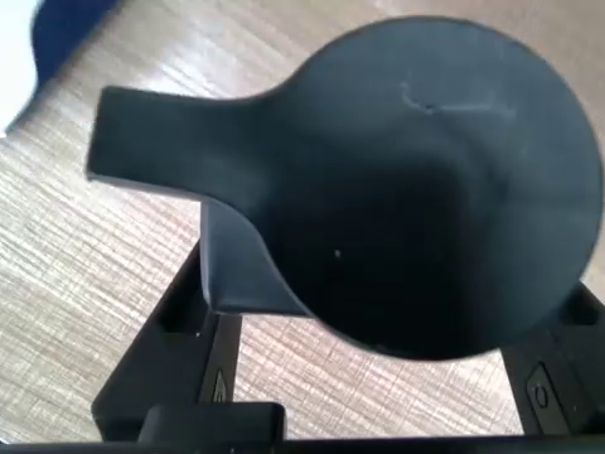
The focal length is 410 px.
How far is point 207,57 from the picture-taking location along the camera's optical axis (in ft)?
0.657

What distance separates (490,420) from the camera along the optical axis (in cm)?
18.7

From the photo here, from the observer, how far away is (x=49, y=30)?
0.177m

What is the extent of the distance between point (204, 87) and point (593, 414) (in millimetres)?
189

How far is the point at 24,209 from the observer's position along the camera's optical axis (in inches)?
7.22

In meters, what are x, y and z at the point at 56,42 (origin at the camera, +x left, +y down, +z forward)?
(0.105, -0.079, 0.180)

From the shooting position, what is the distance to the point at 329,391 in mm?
183

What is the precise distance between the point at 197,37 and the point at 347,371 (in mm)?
173

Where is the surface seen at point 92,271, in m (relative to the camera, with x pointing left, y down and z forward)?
(0.090, 0.019, 0.182)

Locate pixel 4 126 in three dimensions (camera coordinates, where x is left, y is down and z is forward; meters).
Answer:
(0.129, -0.044, 0.184)

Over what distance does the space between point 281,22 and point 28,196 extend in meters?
0.143

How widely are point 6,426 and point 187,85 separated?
0.535ft

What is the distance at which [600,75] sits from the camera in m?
0.220

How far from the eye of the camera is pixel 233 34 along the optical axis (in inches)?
8.00

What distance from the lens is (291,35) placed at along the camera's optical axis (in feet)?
0.677

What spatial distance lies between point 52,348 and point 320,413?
0.382ft

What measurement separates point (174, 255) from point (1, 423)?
0.093 m

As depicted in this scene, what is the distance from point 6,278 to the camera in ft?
0.587
